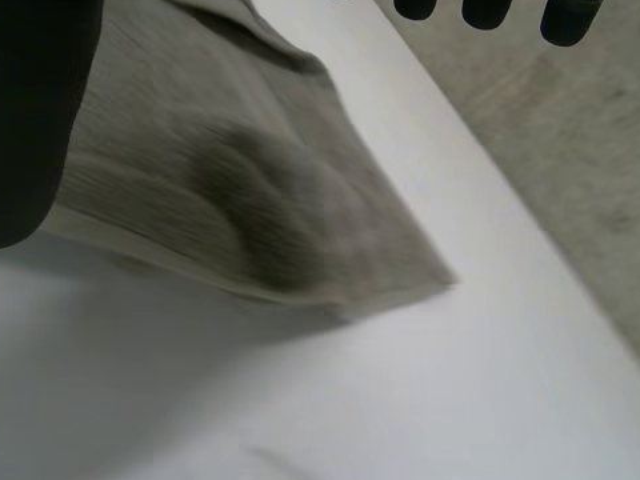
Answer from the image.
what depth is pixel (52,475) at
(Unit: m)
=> 0.15 m
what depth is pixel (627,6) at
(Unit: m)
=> 0.54 m
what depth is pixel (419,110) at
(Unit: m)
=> 0.56 m
